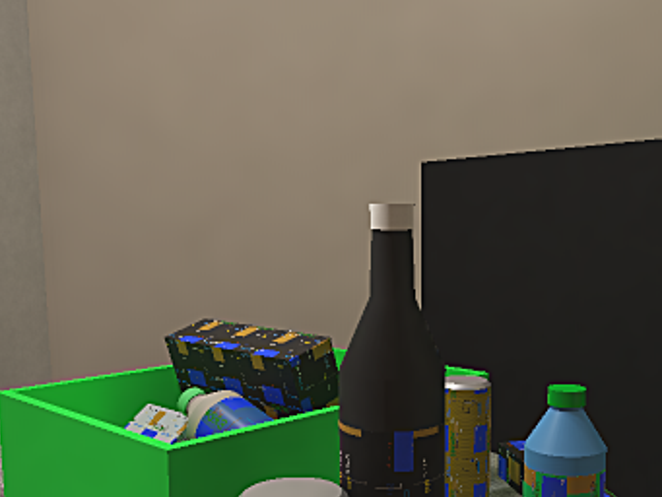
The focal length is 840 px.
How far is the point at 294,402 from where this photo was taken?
0.789 m

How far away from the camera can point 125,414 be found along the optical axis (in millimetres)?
928

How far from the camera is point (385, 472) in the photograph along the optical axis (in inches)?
21.70

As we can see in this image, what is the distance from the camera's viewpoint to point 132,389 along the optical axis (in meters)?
0.934

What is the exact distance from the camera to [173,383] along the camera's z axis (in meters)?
0.969

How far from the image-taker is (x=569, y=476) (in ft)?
2.031
